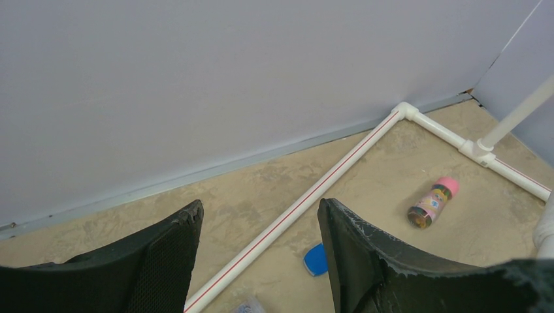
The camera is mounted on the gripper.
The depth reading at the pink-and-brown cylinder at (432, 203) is 0.509 m.
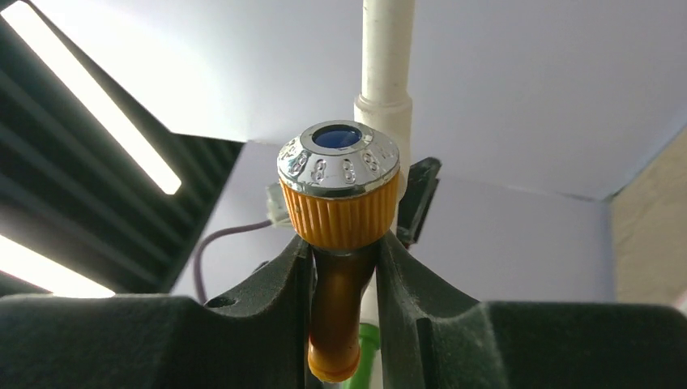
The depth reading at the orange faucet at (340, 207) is 0.102 m.
